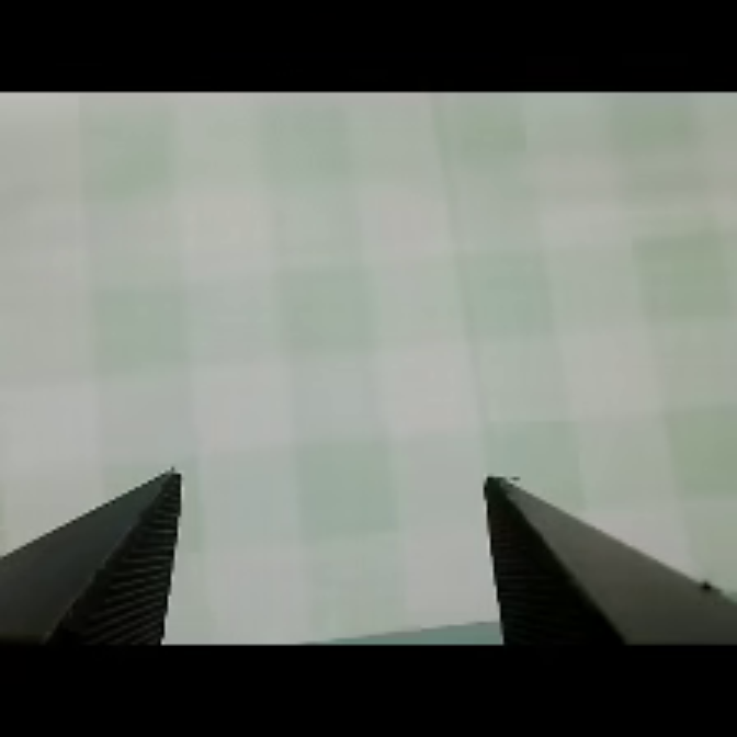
Can you tell if the surface at <317, 146> is more than 34 in away from the camera? no
what is distance of the surface at <514, 248> to the camera
[inches] Estimated at 13.5 in.
Let me know the depth of the surface at <686, 238>. [inches] 13.7 in, roughly.
